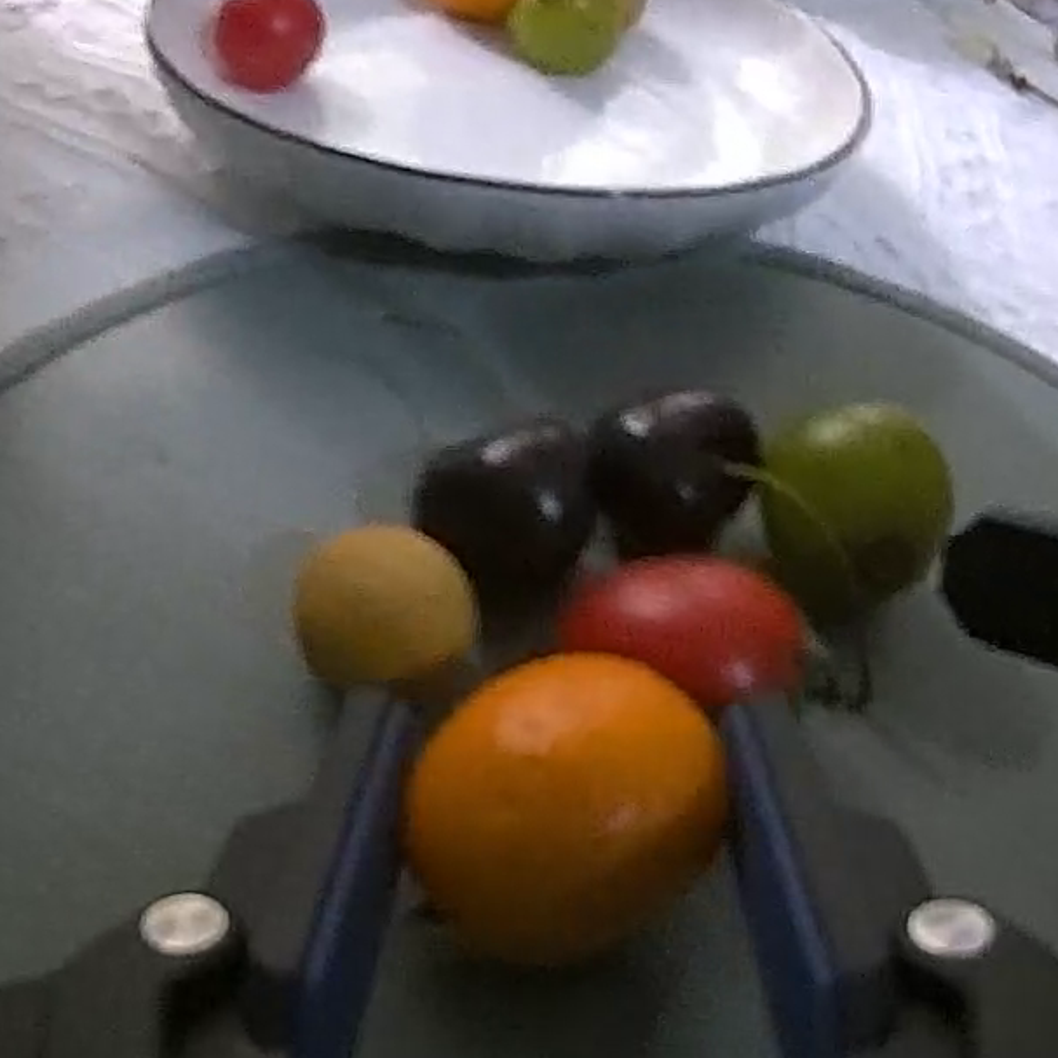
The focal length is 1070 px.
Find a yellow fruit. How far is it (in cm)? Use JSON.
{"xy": [384, 605], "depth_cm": 13.4}
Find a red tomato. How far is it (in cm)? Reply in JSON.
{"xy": [271, 30], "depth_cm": 23.1}
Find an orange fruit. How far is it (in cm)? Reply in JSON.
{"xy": [567, 806], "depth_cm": 10.1}
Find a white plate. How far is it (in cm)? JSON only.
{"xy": [706, 131], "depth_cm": 26.5}
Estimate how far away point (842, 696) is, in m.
0.161
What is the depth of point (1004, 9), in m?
0.413
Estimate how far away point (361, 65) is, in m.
0.261
